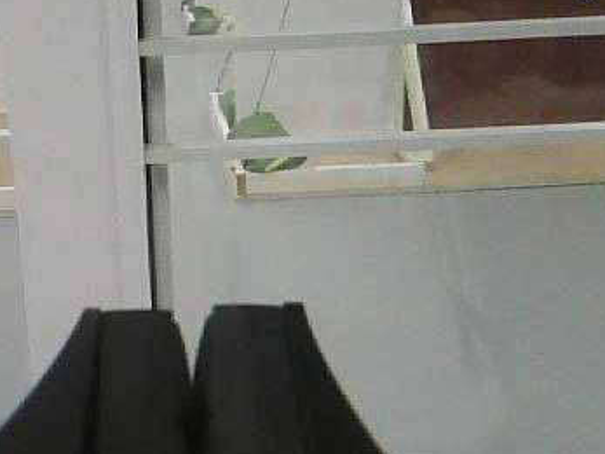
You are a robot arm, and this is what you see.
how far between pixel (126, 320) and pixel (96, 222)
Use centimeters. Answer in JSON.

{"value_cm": 40.5}

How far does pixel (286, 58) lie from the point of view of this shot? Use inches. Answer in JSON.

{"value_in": 20.6}

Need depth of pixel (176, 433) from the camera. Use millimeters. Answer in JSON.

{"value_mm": 89}

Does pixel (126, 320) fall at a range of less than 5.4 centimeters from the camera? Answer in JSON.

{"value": false}

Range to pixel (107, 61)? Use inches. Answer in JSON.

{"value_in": 18.5}

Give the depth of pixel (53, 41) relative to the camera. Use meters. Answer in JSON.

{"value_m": 0.466}

